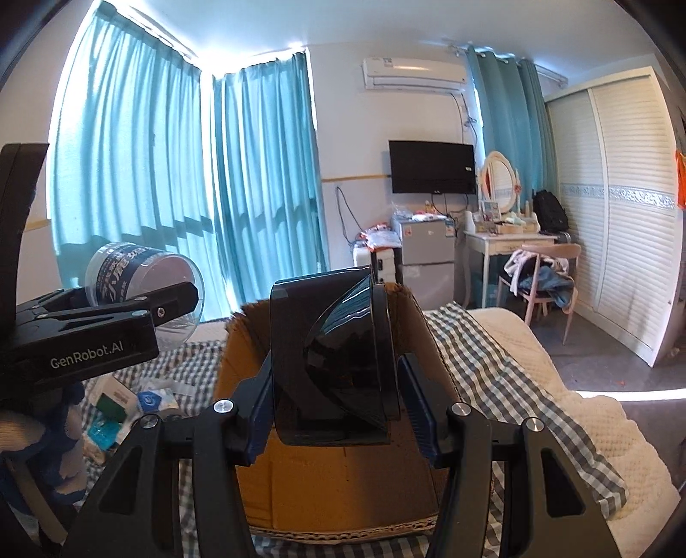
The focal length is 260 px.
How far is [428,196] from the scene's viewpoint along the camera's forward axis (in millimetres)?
1971

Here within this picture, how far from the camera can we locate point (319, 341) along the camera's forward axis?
97 mm

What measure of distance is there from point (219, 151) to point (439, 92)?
6.443 feet

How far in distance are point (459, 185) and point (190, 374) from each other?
7.132 feet

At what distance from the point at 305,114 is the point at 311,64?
20.20 inches

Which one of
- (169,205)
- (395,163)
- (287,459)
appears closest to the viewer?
(287,459)

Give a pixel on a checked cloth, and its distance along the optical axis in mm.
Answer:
[494,364], 363 mm

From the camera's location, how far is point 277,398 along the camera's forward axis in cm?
9.2

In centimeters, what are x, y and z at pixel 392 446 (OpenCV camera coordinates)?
(6.6, 20.9, 30.0)

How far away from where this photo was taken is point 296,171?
2.02 metres

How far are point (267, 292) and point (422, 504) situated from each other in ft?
7.48

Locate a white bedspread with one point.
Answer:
(620, 435)

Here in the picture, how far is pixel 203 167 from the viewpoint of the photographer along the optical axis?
5.978 feet

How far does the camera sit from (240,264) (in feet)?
7.42

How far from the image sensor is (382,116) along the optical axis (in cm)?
179.9

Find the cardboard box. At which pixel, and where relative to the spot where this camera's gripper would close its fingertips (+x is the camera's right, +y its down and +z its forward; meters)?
(344, 484), offset (0.001, 0.204, 0.131)

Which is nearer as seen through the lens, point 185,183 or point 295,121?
point 185,183

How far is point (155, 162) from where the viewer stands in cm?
117.1

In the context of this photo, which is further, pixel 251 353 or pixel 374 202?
pixel 374 202

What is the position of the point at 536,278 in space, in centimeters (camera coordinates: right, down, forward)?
(113.1, -5.6, 124.8)
